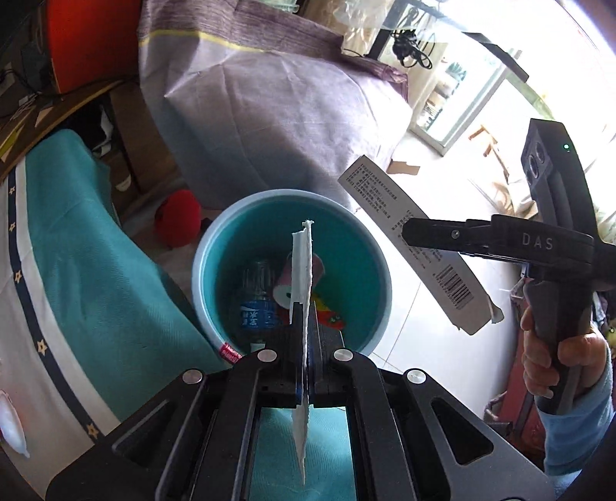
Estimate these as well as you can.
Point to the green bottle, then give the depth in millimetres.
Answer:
I don't see the green bottle anywhere in the frame.
